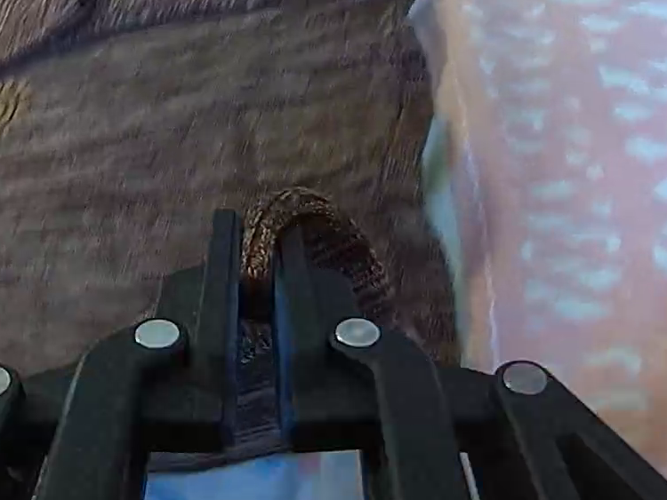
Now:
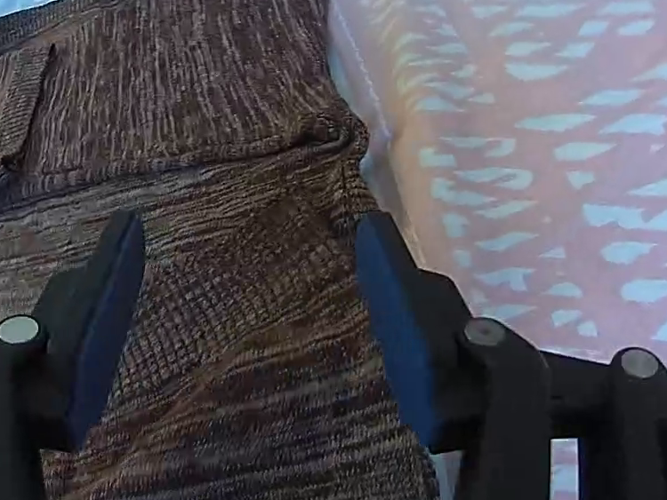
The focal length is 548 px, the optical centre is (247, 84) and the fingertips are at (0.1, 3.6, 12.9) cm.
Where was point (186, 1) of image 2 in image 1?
out of view
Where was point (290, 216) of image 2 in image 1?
[345, 48]
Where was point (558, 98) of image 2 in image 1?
out of view
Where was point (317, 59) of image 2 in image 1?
out of view
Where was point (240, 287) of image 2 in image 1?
[297, 106]
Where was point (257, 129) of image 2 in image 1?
out of view
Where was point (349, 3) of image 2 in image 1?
out of view
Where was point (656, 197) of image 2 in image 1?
[663, 72]
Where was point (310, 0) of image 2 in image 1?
out of view
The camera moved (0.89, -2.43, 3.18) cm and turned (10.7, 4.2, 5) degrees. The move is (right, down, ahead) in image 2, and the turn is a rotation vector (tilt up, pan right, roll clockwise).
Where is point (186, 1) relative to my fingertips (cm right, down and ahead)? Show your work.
Same point in image 1: out of view, so can't triangulate
Depth by eye ≈ 33.5 cm
Right of the camera = (x - centre x) × depth / focal length = (186 - 247) × 33.5 / 548 = -3.7 cm
Down from the camera = (y - centre y) × depth / focal length = (1 - 84) × 33.5 / 548 = -5.1 cm
From the fingertips = (right, down, depth) - fingertips = (-3.7, -5.1, 33.5) - (0.1, 3.6, 12.9) = (-3.8, -8.7, 20.6) cm
Would the fingertips close on that exact spot? no
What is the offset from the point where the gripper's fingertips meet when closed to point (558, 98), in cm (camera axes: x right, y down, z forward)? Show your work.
Same point in image 1: out of view, so can't triangulate
Depth by eye ≈ 18.7 cm
Right of the camera ≈ 12.0 cm
Down from the camera ≈ 0.5 cm
From the fingertips = (right, down, depth) - fingertips = (12.0, 0.5, 18.7) - (0.1, 3.6, 12.9) = (11.9, -3.1, 5.8) cm
Would the fingertips close on that exact spot? no
